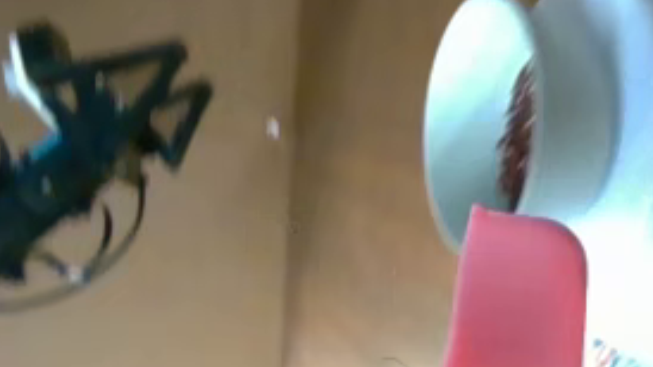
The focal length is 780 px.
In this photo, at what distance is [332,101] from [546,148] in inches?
25.64

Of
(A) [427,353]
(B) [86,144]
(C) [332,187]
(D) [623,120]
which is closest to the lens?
(D) [623,120]

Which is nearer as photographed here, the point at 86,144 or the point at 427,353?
the point at 86,144

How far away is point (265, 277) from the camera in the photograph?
1155 millimetres

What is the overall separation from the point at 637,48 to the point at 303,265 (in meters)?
0.790

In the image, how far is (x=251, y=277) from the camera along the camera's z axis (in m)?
1.151

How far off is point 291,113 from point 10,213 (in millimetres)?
586

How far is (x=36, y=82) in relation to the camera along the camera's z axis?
0.604m

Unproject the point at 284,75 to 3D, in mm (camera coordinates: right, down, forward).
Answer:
(-55, -155, 1132)

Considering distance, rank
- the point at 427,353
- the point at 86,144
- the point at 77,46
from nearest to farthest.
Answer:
1. the point at 86,144
2. the point at 427,353
3. the point at 77,46

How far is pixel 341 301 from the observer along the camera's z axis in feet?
2.861

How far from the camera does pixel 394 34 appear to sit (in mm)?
726

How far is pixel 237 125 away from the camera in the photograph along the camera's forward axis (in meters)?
1.124

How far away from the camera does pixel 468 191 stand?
39.1 cm

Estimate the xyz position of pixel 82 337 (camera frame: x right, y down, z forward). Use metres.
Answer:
(-0.315, 0.203, 1.099)

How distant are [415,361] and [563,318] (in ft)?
1.826

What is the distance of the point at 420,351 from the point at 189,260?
55.6 cm

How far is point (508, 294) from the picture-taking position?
0.108m

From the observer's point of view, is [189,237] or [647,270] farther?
[189,237]

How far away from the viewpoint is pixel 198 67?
110.4 cm

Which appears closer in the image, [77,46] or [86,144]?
[86,144]

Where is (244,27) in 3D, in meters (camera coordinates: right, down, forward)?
(-0.110, -0.218, 1.114)

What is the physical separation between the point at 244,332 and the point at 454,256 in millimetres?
635
